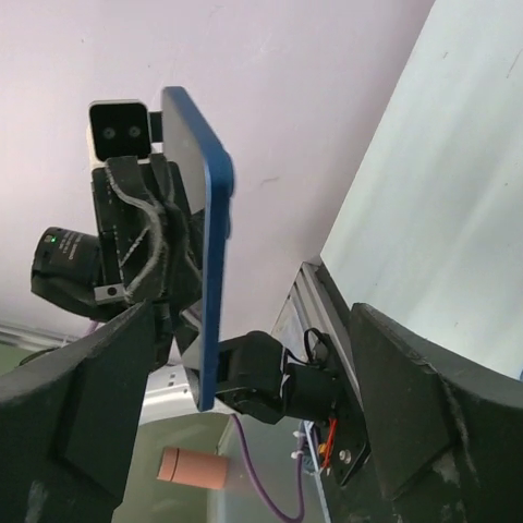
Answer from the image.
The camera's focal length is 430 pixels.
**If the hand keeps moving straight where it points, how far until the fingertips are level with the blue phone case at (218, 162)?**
0.023 m

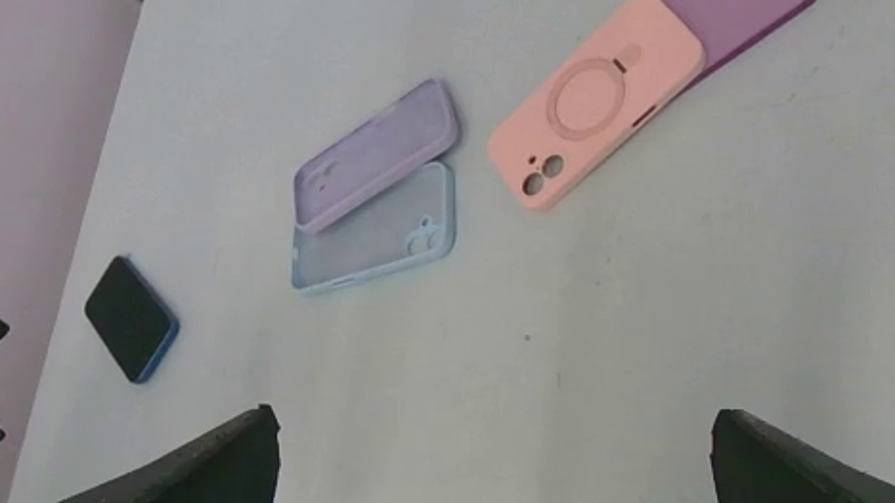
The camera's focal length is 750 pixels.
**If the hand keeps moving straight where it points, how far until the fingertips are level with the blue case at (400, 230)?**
0.337 m

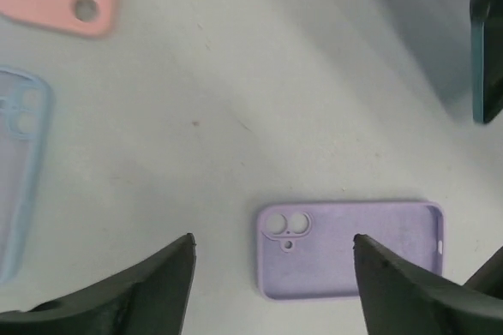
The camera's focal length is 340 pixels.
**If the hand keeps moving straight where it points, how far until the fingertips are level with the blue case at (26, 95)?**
0.124 m

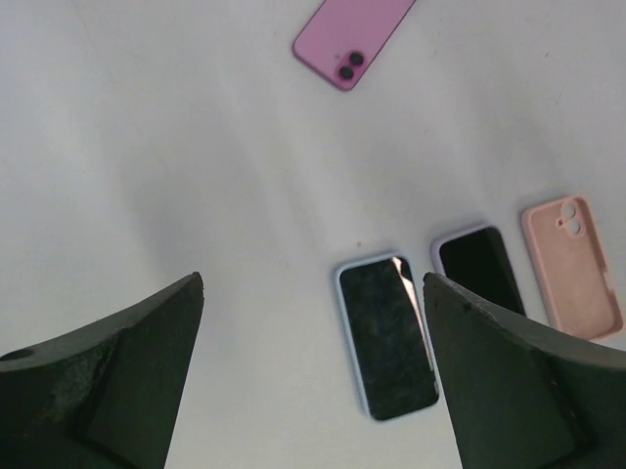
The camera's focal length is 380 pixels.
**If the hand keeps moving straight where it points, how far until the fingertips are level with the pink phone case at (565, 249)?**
0.160 m

